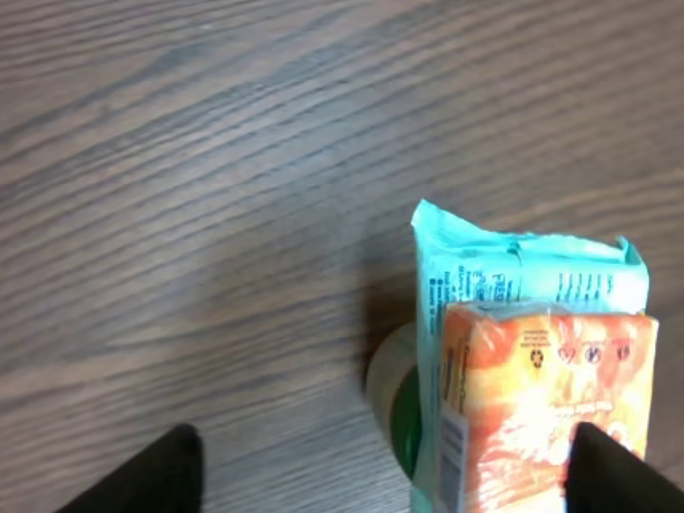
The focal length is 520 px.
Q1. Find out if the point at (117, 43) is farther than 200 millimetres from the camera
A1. yes

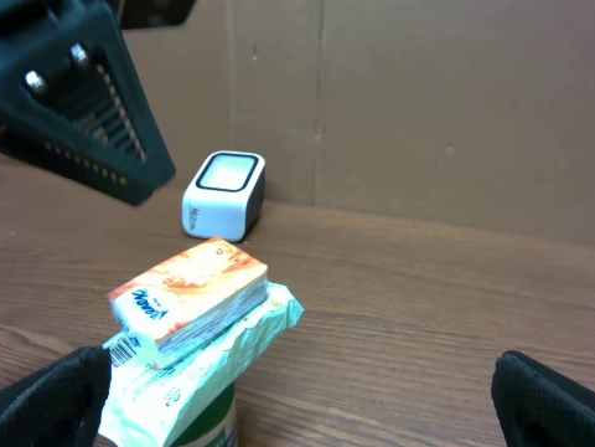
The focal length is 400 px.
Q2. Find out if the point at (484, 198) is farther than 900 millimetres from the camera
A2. no

